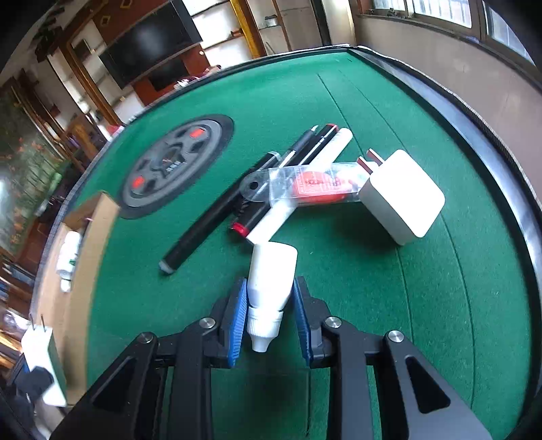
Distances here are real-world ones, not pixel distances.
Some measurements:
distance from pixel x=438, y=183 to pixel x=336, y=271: 12cm
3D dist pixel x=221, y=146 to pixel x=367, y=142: 17cm
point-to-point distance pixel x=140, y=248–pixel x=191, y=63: 252cm
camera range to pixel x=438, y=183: 13cm
